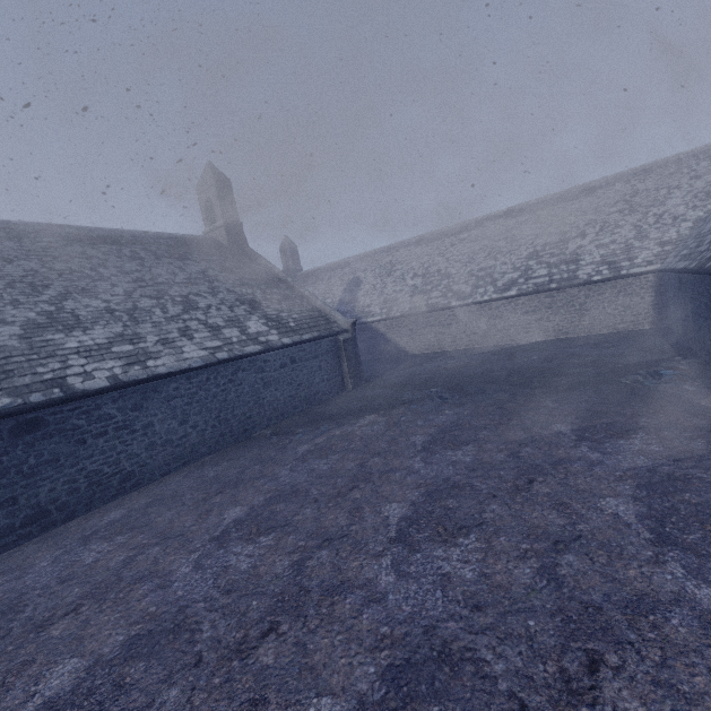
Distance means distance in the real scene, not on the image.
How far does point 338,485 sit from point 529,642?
182 inches

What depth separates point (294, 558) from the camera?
18.0ft

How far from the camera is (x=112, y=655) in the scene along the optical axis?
434cm

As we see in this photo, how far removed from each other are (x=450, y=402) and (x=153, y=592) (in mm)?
9301

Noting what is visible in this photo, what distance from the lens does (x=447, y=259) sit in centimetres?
2694

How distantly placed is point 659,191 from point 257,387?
2419cm

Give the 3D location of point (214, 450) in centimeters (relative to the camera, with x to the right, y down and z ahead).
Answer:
(-454, 305, 1161)

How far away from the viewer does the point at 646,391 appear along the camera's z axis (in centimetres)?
957

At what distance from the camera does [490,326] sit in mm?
22631

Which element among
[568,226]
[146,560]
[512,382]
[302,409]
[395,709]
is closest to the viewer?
[395,709]

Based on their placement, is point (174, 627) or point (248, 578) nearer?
point (174, 627)

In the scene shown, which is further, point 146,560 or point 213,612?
point 146,560

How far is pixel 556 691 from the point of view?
9.96 ft

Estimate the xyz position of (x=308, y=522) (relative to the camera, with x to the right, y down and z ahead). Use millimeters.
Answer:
(-846, 2968, 6408)

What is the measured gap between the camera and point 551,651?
3.37 meters

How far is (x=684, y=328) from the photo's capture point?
13.9 meters

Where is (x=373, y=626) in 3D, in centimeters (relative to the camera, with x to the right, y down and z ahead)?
(20, 302, 401)

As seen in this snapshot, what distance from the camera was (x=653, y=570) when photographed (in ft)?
13.2

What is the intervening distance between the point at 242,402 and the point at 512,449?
8842 millimetres

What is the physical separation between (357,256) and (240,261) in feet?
57.0

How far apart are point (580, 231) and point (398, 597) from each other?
23.9 metres

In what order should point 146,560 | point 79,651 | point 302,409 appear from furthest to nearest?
point 302,409 > point 146,560 > point 79,651

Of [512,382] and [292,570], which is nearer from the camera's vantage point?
[292,570]
